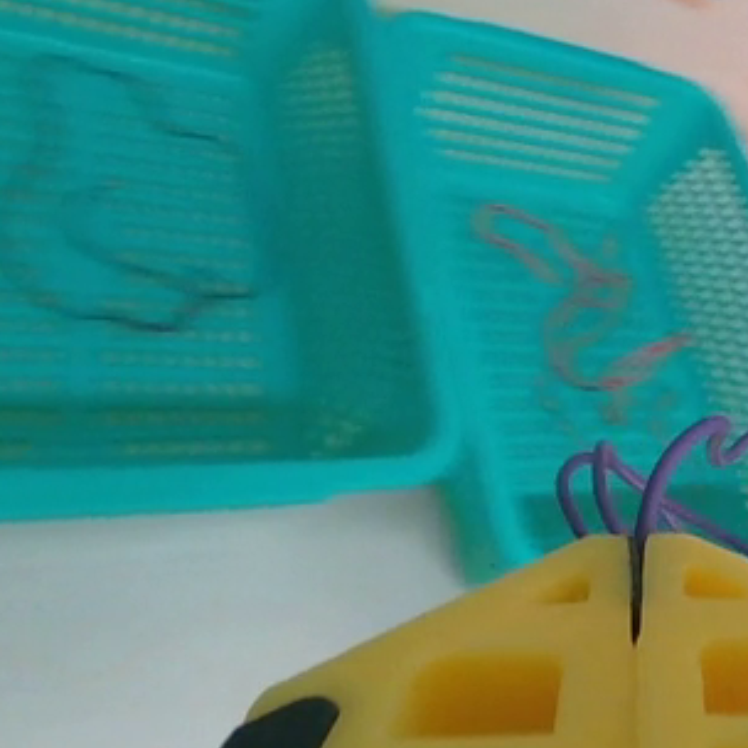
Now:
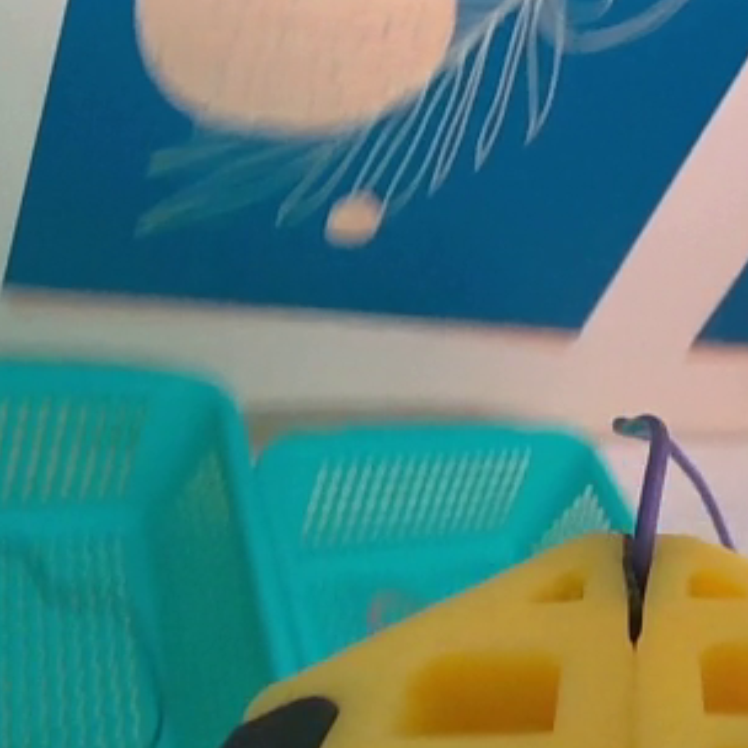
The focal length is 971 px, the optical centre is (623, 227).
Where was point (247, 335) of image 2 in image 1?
out of view
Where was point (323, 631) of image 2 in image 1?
[428, 231]
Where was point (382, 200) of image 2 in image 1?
out of view
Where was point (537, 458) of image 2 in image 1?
[660, 113]
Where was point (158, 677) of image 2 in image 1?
[267, 227]
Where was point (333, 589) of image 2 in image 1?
[441, 193]
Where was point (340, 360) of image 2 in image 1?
out of view
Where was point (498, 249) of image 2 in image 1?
out of view
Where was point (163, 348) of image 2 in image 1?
out of view
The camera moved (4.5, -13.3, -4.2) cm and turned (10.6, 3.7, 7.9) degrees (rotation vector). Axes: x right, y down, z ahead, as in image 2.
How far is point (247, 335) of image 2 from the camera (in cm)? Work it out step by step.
Same point in image 1: out of view, so can't triangulate
Depth ~ 66.6 cm
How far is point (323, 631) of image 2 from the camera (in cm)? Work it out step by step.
Same point in image 1: (428, 231)
Lens distortion: small
With the camera's turn undone = (428, 231) rotated by (-10.6, -3.7, -7.9) degrees = (372, 446)
Shift in y = 446 - 631 = -185 px
Pixels from centre = 446 - 227 = 219 px
Depth = (focal length * move down - pixels from centre * move ahead) / shift = (971 * (-13.3) - 219 * (-4.2)) / (-185) = (-12914.3 - (-919.8)) / (-185) = -11994.5 / (-185) = 64.8 cm
